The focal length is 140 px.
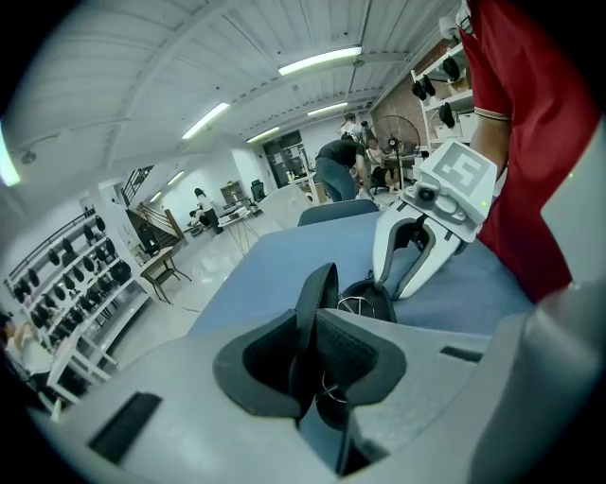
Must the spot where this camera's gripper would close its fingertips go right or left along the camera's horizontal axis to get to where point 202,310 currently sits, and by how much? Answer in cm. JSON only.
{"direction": "left", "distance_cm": 126.2}

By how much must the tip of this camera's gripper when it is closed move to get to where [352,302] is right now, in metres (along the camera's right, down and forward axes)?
(0.059, 0.035, 0.076)

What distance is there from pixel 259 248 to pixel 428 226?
44.1cm

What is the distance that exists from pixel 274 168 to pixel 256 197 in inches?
73.28

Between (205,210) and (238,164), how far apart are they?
1834mm

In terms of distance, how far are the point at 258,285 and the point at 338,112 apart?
6424 mm

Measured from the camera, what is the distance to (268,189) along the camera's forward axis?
5579 mm

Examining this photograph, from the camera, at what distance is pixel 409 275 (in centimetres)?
13.2

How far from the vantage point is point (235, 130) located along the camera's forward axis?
3660 millimetres

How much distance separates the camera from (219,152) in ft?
12.73

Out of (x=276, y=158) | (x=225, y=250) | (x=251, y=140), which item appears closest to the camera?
(x=225, y=250)

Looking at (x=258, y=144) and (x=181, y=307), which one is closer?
(x=181, y=307)

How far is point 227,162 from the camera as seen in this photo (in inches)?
159.09

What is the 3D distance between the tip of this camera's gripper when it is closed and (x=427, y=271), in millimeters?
126

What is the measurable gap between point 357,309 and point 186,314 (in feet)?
7.19

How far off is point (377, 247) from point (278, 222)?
0.61 m

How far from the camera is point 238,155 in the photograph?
4.21 metres

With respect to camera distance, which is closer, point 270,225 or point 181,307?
point 181,307

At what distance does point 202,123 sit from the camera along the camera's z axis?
1900 millimetres

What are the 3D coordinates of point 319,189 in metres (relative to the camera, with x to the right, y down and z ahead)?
(0.405, -1.381, 3.740)

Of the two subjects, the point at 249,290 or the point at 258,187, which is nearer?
the point at 249,290

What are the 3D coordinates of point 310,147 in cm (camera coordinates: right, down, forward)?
(22.2, -376.3, 521.7)

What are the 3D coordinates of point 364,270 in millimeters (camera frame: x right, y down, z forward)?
(111, 57, 252)

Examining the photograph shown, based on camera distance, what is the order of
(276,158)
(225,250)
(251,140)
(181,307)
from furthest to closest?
(276,158), (251,140), (225,250), (181,307)

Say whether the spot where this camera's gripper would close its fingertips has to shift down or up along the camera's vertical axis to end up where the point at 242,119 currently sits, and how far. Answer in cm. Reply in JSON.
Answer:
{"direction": "up", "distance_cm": 348.6}

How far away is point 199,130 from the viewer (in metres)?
2.56

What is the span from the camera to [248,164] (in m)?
4.67
